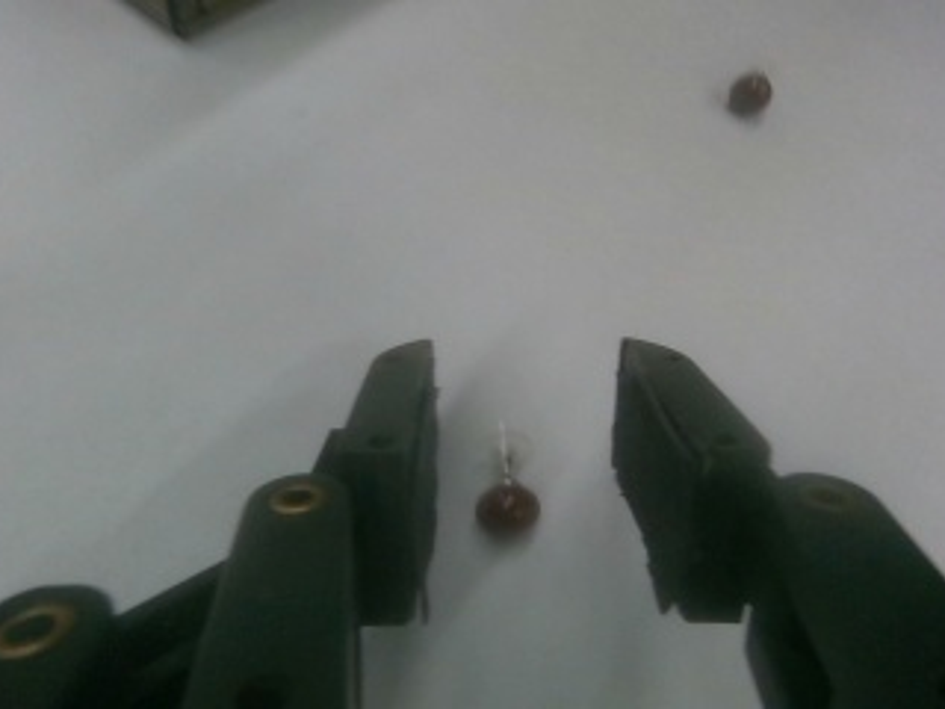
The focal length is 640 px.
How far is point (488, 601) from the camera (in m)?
0.110
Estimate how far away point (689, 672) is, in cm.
11.0
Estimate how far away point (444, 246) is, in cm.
14.5
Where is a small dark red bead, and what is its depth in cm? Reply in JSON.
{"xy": [509, 509], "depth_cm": 11.1}
